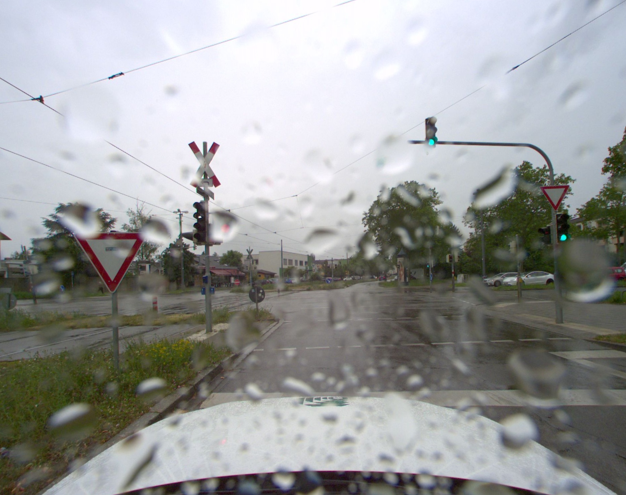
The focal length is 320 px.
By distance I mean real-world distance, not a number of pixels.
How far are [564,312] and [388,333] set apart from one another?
6.97 metres

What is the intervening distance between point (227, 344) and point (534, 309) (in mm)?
11607

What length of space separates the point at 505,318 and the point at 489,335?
318cm

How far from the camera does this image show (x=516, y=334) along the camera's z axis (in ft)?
25.4

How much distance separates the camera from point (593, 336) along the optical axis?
703cm

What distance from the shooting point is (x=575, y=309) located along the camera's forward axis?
11.3m

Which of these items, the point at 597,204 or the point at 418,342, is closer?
the point at 418,342

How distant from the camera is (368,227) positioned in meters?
55.3

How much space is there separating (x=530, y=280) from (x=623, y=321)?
2384 cm

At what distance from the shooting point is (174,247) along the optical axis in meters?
50.5

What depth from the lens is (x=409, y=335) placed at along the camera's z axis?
25.5ft

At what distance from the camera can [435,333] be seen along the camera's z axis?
316 inches

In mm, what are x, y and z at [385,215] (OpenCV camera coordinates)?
(11484, -4899, 51893)

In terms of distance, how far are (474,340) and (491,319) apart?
3.76 metres

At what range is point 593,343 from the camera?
6665 mm

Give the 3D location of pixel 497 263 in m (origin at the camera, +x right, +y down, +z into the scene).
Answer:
(33.44, 3.02, 58.43)

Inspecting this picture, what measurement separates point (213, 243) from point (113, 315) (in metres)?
7.70

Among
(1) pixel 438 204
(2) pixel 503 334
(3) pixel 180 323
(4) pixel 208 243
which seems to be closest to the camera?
(2) pixel 503 334

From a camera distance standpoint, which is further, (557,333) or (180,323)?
(180,323)

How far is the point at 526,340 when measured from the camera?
6.94 metres

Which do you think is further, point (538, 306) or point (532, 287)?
point (532, 287)

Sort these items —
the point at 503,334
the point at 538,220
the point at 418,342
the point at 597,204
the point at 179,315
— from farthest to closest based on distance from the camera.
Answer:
the point at 597,204, the point at 538,220, the point at 179,315, the point at 503,334, the point at 418,342

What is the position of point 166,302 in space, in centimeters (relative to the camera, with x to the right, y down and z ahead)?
(-633, 236, 1393)
